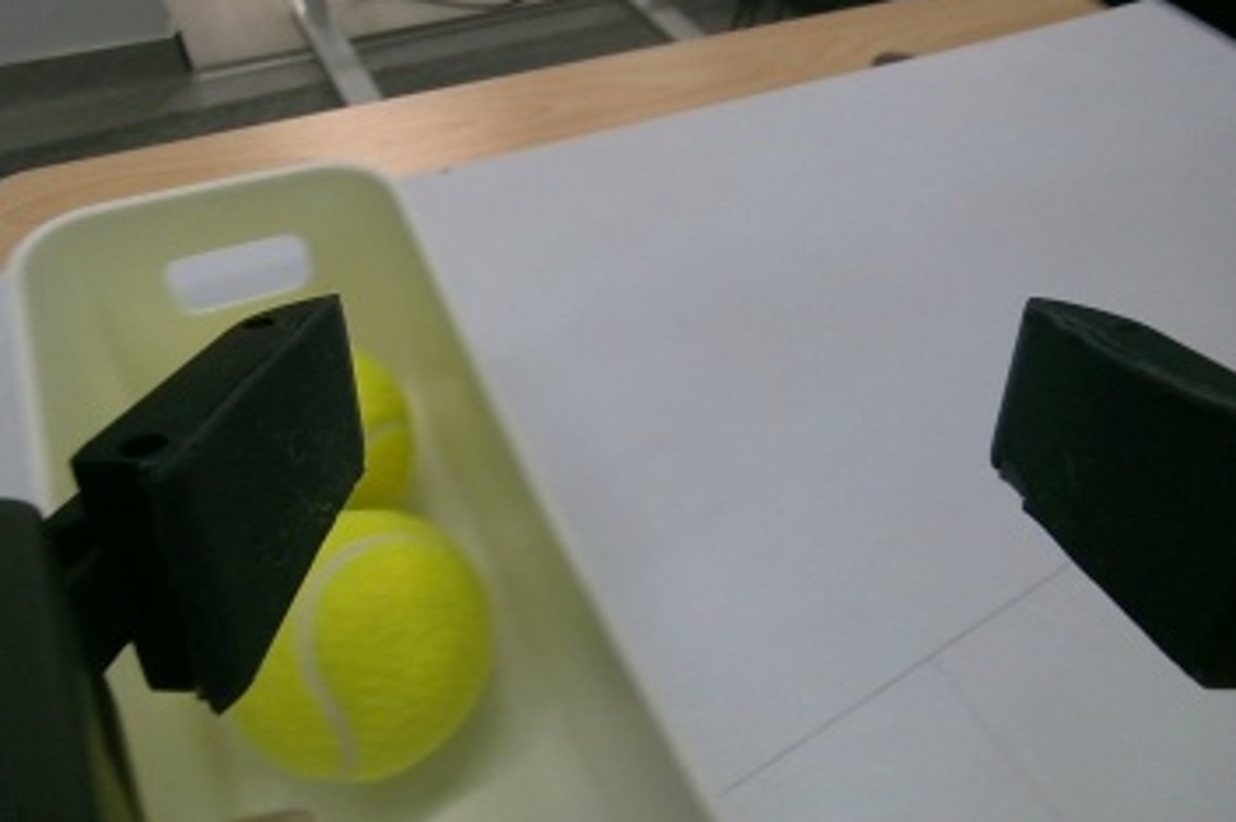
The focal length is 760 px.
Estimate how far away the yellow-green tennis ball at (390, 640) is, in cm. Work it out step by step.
True size ≈ 6.6 cm
Endpoints: (314, 780), (445, 540)
Size in pixels = √((445 - 314)² + (780 - 540)²) = 273 px
Depth = focal length · true size / size in pixels = 760 · 6.6 / 273 = 18.4 cm
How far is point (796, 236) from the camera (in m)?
0.376
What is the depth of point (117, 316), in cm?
22.8
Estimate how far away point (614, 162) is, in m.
0.399
